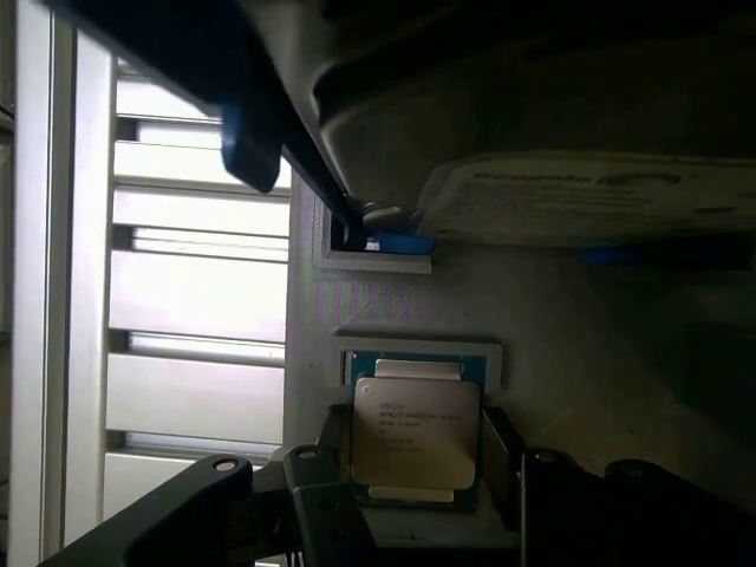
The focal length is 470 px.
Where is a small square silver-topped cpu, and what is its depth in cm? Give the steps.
Pixel: (414, 424)
Edges: (413, 486), (418, 379)
Size in the image = √((418 - 413)² + (486 - 379)²) = 107 px
Physical size ≈ 3.6 cm
Distance from the camera = focal length × physical size / size in the image = 470 × 3.6 / 107 = 15.8 cm
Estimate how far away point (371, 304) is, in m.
0.165
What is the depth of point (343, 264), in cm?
12.8
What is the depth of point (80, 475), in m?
0.179
